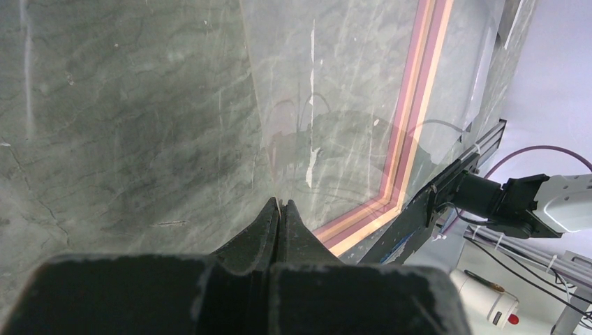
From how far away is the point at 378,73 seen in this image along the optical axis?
0.243m

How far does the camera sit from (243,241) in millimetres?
90

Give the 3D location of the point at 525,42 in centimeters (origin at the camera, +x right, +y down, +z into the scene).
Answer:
(46.0, -25.3, 59.5)

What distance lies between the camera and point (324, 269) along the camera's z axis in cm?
3.4

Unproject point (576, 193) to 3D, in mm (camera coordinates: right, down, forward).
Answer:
(343, 30, 363)

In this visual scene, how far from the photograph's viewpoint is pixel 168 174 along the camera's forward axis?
143 millimetres

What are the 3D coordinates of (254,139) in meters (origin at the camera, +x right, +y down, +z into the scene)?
(-0.023, -0.017, 0.174)

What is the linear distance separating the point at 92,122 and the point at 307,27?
0.398 feet

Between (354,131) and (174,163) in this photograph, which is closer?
(174,163)

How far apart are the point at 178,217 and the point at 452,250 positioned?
78.0 centimetres

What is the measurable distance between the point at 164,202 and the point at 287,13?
0.117 meters

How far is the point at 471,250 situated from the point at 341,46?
851mm

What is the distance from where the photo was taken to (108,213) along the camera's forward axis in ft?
0.425

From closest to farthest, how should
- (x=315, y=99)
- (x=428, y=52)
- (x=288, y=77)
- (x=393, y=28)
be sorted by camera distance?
(x=288, y=77) → (x=315, y=99) → (x=393, y=28) → (x=428, y=52)

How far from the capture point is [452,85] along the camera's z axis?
37.0cm

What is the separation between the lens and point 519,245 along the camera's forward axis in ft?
2.443

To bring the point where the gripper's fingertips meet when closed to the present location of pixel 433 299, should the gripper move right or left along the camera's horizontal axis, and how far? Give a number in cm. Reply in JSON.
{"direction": "right", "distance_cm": 2.1}

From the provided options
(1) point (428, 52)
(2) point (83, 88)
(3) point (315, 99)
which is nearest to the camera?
(2) point (83, 88)

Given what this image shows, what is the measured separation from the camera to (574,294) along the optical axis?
2.220ft

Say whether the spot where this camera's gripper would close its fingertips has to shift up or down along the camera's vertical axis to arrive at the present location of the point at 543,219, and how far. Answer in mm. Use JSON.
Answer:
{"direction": "down", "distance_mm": 50}

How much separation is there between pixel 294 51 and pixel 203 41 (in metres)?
0.057

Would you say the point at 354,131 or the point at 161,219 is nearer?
the point at 161,219

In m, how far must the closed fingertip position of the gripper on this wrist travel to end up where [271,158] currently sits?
0.047

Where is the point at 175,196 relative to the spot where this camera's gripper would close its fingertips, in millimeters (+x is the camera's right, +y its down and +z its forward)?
(-54, -4, 1)

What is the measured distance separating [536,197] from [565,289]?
46.5cm

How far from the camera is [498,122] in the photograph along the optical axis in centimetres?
67.2

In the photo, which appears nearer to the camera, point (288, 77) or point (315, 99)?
point (288, 77)
